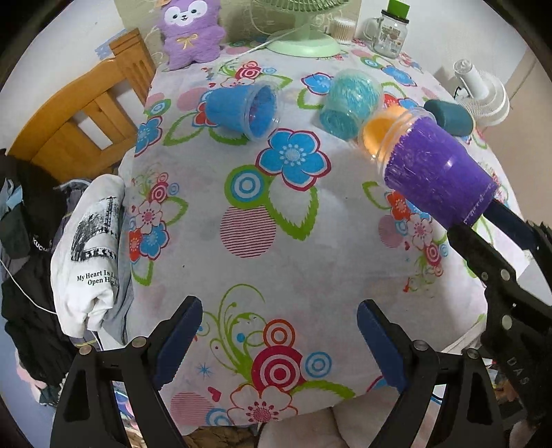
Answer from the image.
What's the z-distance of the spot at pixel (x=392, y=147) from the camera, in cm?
11.3 centimeters.

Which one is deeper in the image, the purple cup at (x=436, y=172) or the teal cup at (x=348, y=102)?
The teal cup.

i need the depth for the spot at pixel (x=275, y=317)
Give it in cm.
19.0 centimeters.

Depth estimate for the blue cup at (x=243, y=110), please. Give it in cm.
18.7 centimeters.

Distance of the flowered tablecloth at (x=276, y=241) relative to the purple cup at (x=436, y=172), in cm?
15.5 centimeters.

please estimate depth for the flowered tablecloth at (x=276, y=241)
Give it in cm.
21.0 centimeters.

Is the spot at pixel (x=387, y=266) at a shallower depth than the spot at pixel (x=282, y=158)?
Yes.

